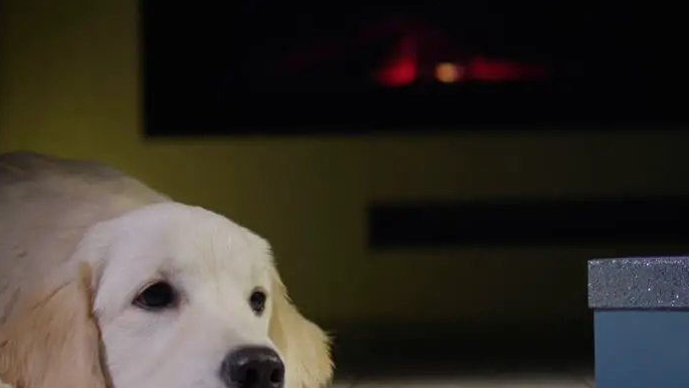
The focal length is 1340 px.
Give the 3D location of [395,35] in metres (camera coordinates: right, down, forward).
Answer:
(0.24, -0.76, 6.47)

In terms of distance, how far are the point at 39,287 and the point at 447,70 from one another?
4.26m

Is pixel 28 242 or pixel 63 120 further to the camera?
pixel 63 120

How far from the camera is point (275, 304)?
97.5 inches

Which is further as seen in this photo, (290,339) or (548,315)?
(548,315)

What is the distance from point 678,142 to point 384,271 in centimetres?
141

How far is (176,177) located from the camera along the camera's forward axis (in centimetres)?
604

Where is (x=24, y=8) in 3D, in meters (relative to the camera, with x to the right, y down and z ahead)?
(-1.47, -0.85, 6.16)

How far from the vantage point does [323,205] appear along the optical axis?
601 centimetres

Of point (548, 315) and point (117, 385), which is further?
point (548, 315)

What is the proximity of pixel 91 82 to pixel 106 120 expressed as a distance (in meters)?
0.19

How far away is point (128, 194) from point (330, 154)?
3125 millimetres

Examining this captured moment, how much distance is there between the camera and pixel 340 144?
5993mm

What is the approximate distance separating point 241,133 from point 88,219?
3620 millimetres

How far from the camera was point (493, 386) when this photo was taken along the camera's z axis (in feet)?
9.24

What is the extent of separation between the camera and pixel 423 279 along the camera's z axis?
6.00m

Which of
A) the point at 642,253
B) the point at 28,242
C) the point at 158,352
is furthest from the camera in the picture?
the point at 642,253

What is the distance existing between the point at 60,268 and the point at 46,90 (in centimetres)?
398

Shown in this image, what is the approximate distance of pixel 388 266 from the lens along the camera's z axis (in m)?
6.01

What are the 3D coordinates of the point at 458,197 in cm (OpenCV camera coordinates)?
(51, 2, 596)

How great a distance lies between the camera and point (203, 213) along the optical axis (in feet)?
7.90

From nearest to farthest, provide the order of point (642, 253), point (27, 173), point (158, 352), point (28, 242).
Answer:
1. point (158, 352)
2. point (28, 242)
3. point (27, 173)
4. point (642, 253)

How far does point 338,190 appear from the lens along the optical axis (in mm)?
6000
